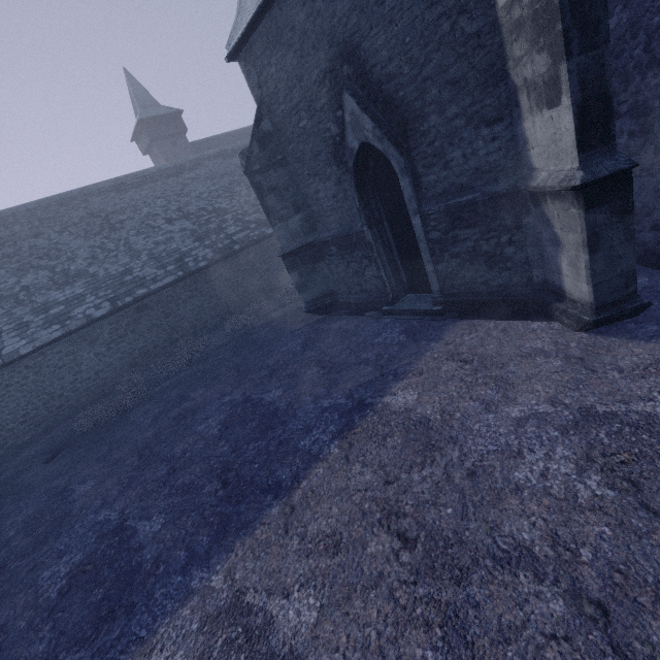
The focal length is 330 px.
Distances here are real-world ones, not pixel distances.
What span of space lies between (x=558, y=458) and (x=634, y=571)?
118cm

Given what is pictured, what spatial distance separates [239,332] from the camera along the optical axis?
45.5 ft

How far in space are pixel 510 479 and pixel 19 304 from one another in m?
17.9

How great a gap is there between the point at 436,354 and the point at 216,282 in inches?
516

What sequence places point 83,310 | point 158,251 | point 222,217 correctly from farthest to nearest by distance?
point 222,217 → point 158,251 → point 83,310

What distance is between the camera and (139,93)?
3003 centimetres

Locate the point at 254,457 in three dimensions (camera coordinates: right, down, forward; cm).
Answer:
(-137, 230, 596)

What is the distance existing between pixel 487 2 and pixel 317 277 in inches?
286

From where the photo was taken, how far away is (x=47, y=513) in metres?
7.15

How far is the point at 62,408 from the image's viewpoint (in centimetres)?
1321

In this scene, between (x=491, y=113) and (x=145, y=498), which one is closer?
(x=491, y=113)

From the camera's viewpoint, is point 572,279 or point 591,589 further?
point 572,279

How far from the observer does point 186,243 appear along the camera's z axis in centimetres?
1677

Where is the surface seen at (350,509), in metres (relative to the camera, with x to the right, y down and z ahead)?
(0.26, 2.29, 4.20)

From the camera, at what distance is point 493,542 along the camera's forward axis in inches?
127

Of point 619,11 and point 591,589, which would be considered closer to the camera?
point 591,589

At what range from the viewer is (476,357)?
592cm

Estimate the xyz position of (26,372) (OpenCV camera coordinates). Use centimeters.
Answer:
(-1151, 162, 1251)

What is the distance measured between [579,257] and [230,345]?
36.0ft

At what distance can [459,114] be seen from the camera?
582cm

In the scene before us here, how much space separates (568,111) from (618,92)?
8.08 ft

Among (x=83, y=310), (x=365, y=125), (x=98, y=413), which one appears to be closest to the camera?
(x=365, y=125)

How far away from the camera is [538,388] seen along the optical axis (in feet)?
15.5
